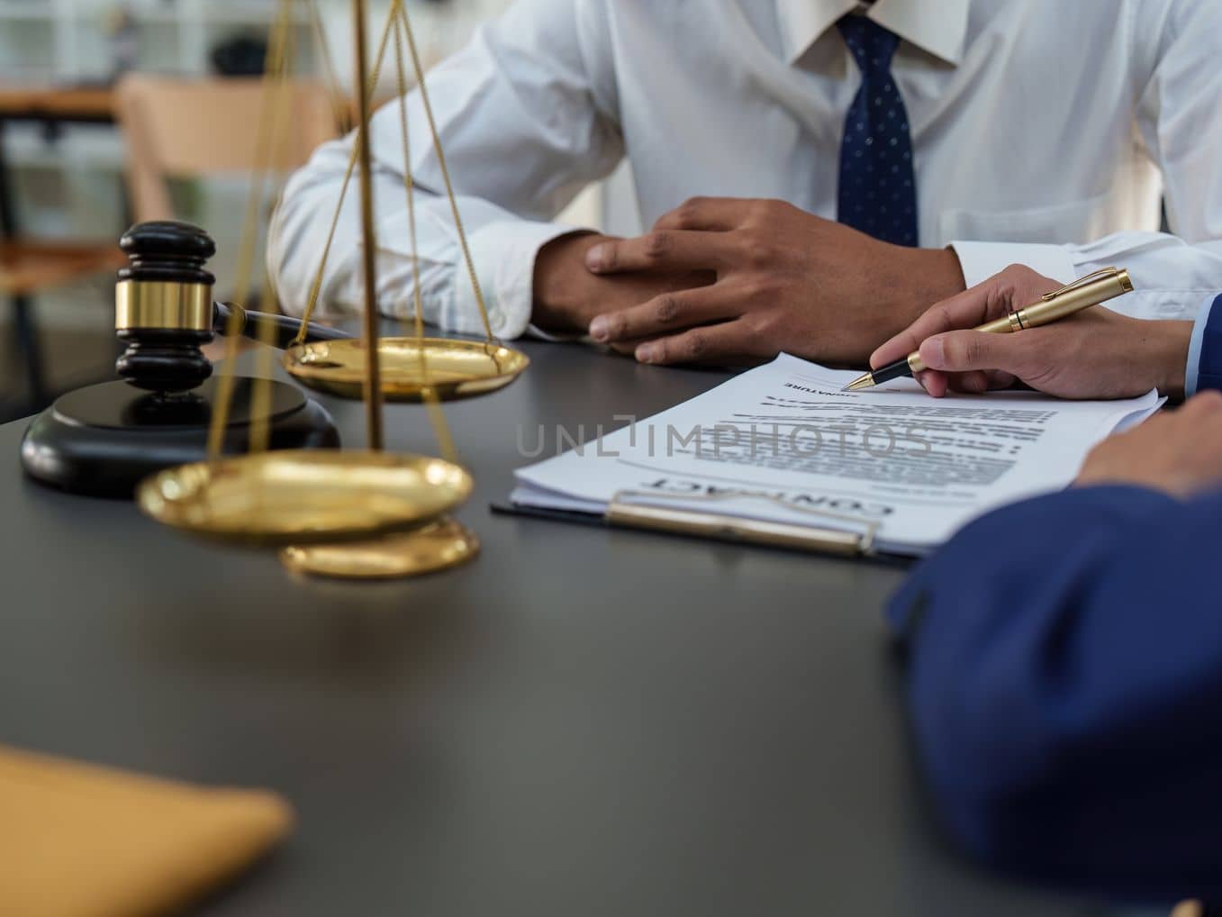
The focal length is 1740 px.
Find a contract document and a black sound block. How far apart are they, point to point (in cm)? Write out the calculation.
Contract document: at (833, 459), depth ≈ 82.6 cm
Black sound block: at (156, 431), depth ≈ 77.7 cm
Difference across the image ≈ 30.6 cm
Depth difference = 82.6 − 77.7 = 4.9 cm
Distance = √(difference across the image² + depth difference²) = √(30.6² + 4.9²) = 31.0 cm
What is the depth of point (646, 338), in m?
1.142
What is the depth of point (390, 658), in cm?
63.5
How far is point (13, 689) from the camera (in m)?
0.612
